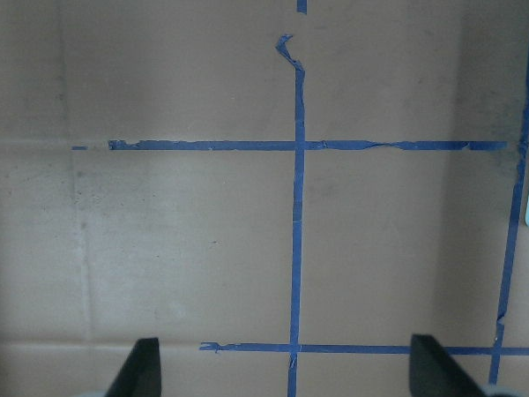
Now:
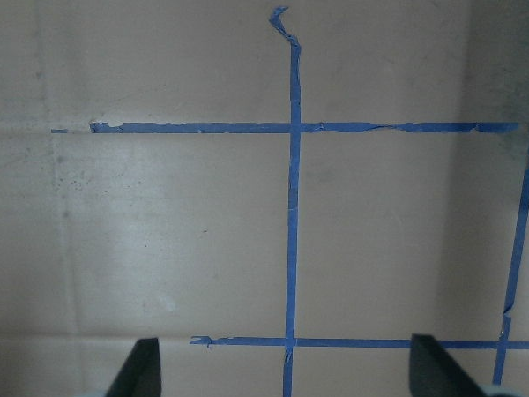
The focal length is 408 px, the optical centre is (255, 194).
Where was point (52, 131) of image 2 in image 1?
[73, 148]
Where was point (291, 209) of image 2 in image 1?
[295, 221]
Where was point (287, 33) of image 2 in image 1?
[293, 59]
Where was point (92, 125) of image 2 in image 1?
[110, 143]
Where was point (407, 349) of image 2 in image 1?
[407, 355]
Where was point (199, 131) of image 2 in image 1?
[210, 149]
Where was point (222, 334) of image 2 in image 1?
[230, 340]
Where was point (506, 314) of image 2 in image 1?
[499, 321]
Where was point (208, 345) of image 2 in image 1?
[216, 351]
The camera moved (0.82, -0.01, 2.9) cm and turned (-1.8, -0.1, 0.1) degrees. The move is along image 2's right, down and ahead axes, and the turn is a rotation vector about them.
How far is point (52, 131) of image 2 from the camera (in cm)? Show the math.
In image 1: (73, 148)
Lens distortion: small
Corrected for the turn = (73, 148) rotated by (1.8, 0.1, -0.1) degrees = (73, 135)
Parallax in x = 73 - 52 = 21 px
Pixels from centre = 73 - 255 = -182 px
Depth = (focal length × move right - pixels from centre × move ahead) / parallax = (408 × 0.82 - (-182) × 2.9) / 21 = (334.56 - (-527.8)) / 21 = 862.36 / 21 = 41.1 cm
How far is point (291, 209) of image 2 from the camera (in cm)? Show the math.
In image 1: (295, 221)
Lens distortion: small
Corrected for the turn = (295, 221) rotated by (1.8, 0.1, -0.1) degrees = (296, 208)
Parallax in x = 296 - 291 = 5 px, too small to triangulate
Estimated depth ≈ 43.1 cm
